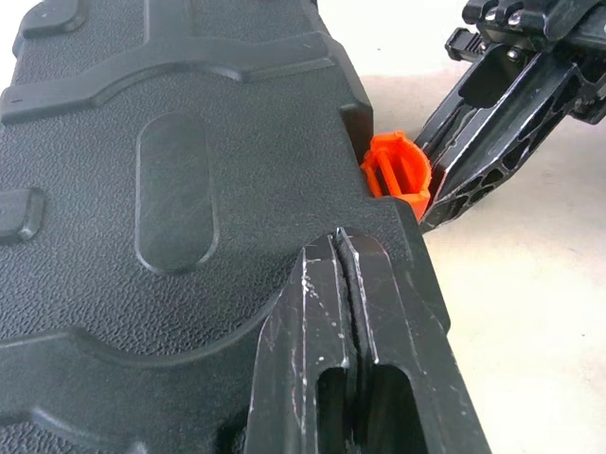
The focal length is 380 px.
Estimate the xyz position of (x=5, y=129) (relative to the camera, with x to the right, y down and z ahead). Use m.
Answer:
(-0.104, -0.034, 0.128)

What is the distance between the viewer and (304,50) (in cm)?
13.7

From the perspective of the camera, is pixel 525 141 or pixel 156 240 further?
pixel 525 141

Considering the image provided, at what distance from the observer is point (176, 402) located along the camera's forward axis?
7.8 centimetres

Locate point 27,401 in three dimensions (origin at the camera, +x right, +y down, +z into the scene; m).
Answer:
(-0.059, 0.037, 0.079)

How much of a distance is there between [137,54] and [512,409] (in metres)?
0.182

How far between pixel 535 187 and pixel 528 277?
0.141 feet

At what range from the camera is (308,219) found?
0.104 metres

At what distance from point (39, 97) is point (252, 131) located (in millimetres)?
81

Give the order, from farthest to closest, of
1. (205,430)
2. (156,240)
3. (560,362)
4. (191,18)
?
1. (191,18)
2. (560,362)
3. (156,240)
4. (205,430)

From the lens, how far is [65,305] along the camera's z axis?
93 mm

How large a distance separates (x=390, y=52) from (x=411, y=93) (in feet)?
0.107

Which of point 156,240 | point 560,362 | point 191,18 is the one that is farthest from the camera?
point 191,18

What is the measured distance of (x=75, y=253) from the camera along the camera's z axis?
0.330ft

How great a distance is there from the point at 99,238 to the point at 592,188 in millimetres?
189

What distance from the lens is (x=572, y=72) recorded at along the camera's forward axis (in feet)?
0.381

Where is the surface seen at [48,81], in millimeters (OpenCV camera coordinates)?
(-95, -55, 138)

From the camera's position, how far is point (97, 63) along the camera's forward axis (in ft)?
0.469

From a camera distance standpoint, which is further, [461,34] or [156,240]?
[461,34]

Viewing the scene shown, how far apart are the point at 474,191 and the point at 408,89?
0.258ft

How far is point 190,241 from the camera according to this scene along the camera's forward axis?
0.332 feet

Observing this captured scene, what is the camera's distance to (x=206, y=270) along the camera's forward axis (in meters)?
0.096
